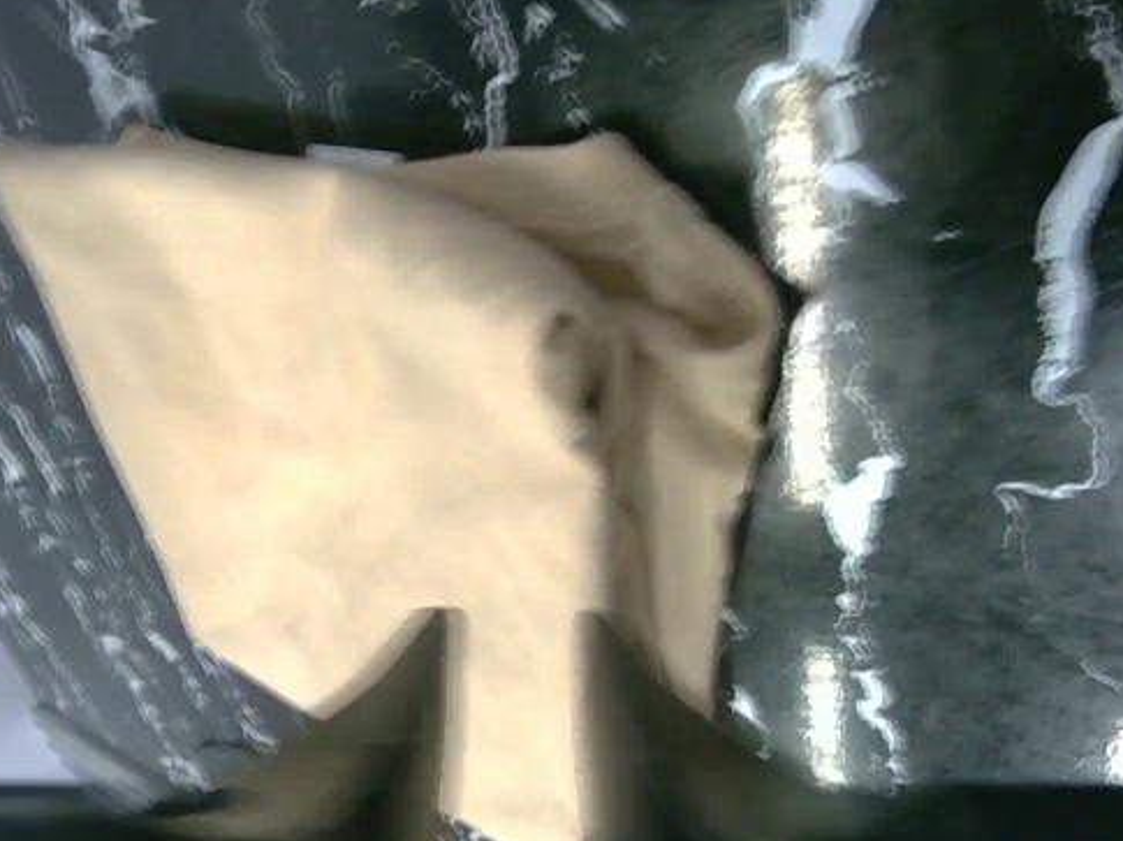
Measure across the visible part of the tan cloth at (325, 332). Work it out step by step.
Physical span: about 22.1 cm
Endpoints: (54, 148), (721, 601)
Apparent span = sqrt((721 - 54)^2 + (601 - 148)^2) = 806 px
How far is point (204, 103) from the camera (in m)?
0.252
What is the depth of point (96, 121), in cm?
28.7
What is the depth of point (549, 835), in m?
0.263
